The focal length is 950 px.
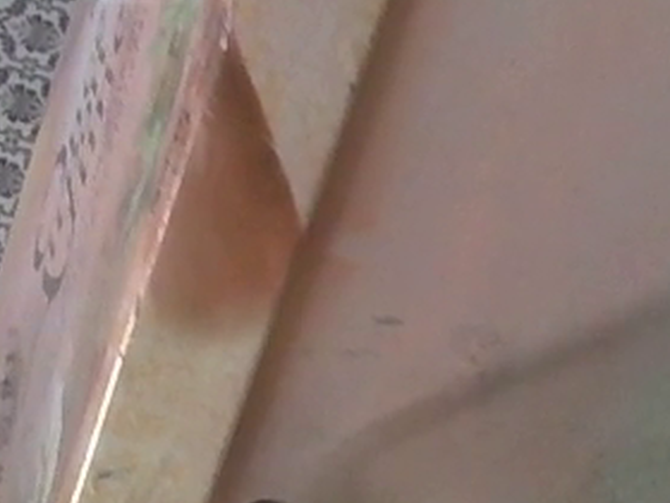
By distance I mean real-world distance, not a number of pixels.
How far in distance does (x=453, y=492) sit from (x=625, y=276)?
33 mm

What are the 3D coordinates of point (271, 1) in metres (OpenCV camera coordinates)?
(-0.006, -0.022, 0.085)

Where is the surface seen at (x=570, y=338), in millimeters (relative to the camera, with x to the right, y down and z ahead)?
(27, 10, 109)

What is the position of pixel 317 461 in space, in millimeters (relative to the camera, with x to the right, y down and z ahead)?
(-2, 23, 104)

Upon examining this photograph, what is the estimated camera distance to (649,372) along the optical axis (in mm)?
115

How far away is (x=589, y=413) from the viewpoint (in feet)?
0.376

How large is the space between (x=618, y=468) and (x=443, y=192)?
0.158 ft

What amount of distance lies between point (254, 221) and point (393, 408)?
28 mm

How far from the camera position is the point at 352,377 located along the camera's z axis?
0.102m

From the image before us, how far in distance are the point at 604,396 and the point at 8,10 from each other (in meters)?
0.700

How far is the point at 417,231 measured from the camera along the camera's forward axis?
0.097 meters

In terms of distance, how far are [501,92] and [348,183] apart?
1.8cm

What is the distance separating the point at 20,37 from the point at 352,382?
689mm

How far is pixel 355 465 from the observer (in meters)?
0.106

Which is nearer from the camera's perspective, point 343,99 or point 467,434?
point 343,99

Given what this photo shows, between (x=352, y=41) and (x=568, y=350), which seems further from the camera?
(x=568, y=350)

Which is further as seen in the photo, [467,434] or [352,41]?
[467,434]

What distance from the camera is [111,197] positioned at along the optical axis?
0.120m

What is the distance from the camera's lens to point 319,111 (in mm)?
89

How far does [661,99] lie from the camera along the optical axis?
101mm

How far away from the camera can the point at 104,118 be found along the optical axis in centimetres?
14.9
